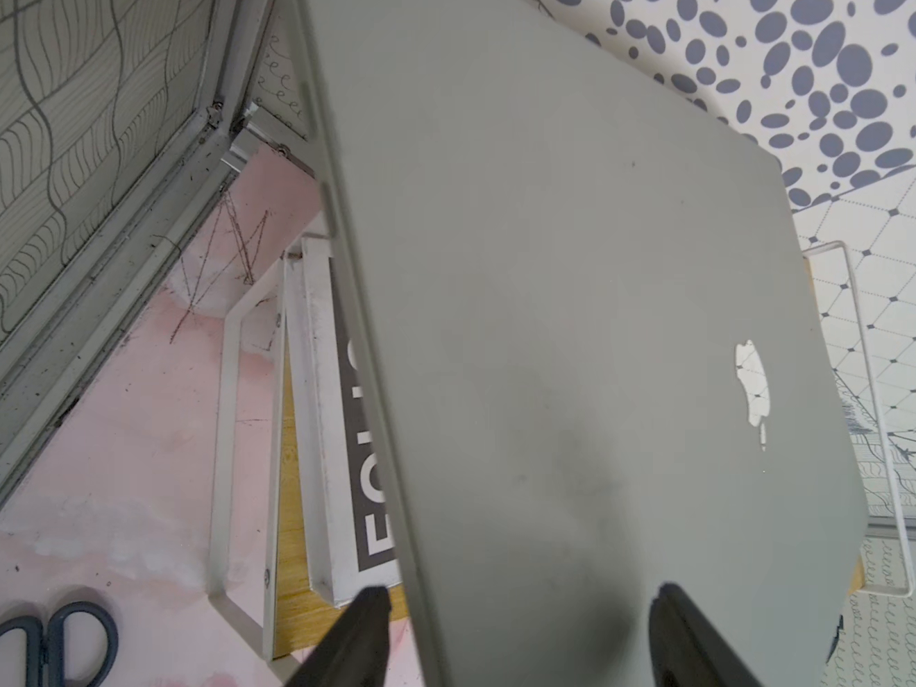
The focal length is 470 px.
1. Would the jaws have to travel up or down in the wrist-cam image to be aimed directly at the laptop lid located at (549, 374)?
up
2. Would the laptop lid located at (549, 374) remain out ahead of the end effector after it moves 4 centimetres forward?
No
